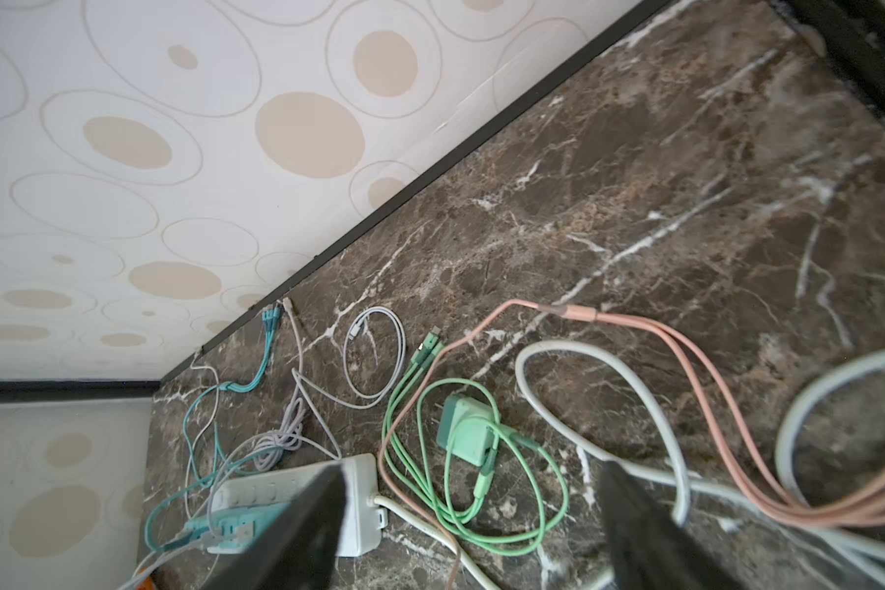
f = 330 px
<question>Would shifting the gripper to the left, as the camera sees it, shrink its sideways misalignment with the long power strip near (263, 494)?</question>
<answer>yes</answer>
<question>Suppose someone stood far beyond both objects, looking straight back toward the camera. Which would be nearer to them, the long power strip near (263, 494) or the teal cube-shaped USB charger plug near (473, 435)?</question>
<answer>the long power strip</answer>
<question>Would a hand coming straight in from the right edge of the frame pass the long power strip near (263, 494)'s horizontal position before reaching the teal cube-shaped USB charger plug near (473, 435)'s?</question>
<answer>no</answer>
